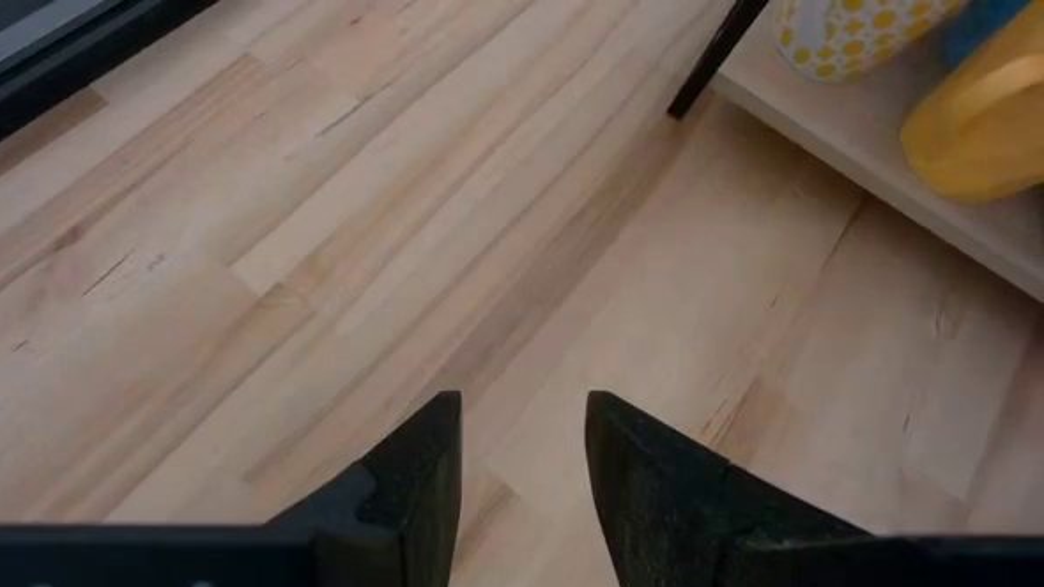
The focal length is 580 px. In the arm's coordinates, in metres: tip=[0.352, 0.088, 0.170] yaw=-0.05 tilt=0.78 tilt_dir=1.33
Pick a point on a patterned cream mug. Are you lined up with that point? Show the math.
Patterned cream mug: pixel (841, 36)
Spot straight below the gripper: (434, 514)
Gap right in the image ~ 0.207 m
Gap up in the image ~ 0.246 m
Image right, in the arm's axes = (cos(yaw), sin(yaw)) = (cos(-0.05), sin(-0.05)) = (0.999, -0.050)
Image up, in the arm's axes = (-sin(yaw), cos(yaw)) = (0.050, 0.999)
Move = gap right * image right + gap up * image up = 0.207 * (0.999, -0.050) + 0.246 * (0.050, 0.999) = (0.219, 0.235) m
Target = tip + move = (0.352, 0.088) + (0.219, 0.235) = (0.571, 0.323) m
Length of the move = sqrt(0.219**2 + 0.235**2) = 0.321 m
Lined up (within 0.02 m)? 0.321 >= 0.02, so no
